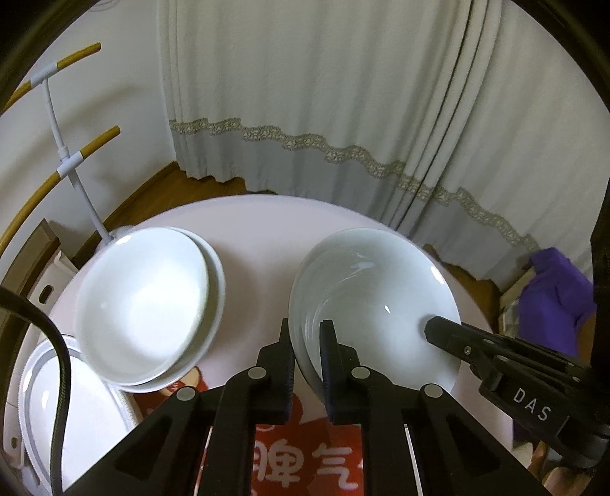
Length of the straight line joining the surface at <488, 168> and the surface at <391, 226>? A rough figure will do. Answer in a sentence.

My estimate is 22 inches.

Which object has the greater depth, the surface at <259, 185> or the round pinkish worktop at <252, 237>? Answer in a sentence. If it isn't there, say not visible.

The surface at <259, 185> is further.

Find the distance between the surface at <407, 129> and the surface at <143, 122>. A rough figure will do. Answer in a sentence.

That's roughly 57 inches.

Is there a pale bowl in view?

Yes.

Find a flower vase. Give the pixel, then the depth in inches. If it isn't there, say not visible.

not visible

